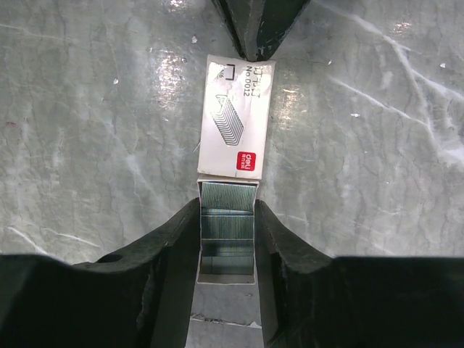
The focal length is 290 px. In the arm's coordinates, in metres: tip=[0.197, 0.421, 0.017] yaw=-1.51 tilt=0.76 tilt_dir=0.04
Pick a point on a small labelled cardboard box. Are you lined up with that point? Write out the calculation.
Small labelled cardboard box: at (239, 85)
Going straight down, the gripper lands at: (227, 207)
Gap right in the image ≈ 0.006 m
Gap up in the image ≈ 0.062 m
Image right, in the arm's axes = (cos(yaw), sin(yaw)) = (cos(-1.51), sin(-1.51)) = (0.061, -0.998)
Image up, in the arm's axes = (-sin(yaw), cos(yaw)) = (0.998, 0.061)
Move = gap right × image right + gap up × image up = 0.006 × (0.061, -0.998) + 0.062 × (0.998, 0.061) = (0.062, -0.002) m
Target = tip + move = (0.197, 0.421) + (0.062, -0.002) = (0.259, 0.419) m
Distance to move = √(0.062² + (-0.002)²) = 0.062 m
Lined up (within 0.02 m)? 0.062 ≥ 0.02, so no
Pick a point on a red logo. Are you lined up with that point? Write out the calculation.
Red logo: at (245, 159)
Going straight down, the gripper lands at: (227, 207)
Gap right in the image ≈ 0.009 m
Gap up in the image ≈ 0.027 m
Image right, in the arm's axes = (cos(yaw), sin(yaw)) = (cos(-1.51), sin(-1.51)) = (0.061, -0.998)
Image up, in the arm's axes = (-sin(yaw), cos(yaw)) = (0.998, 0.061)
Move = gap right × image right + gap up × image up = 0.009 × (0.061, -0.998) + 0.027 × (0.998, 0.061) = (0.027, -0.007) m
Target = tip + move = (0.197, 0.421) + (0.027, -0.007) = (0.224, 0.414) m
Distance to move = √(0.027² + (-0.007)²) = 0.028 m
Lined up (within 0.02 m)? 0.028 ≥ 0.02, so no
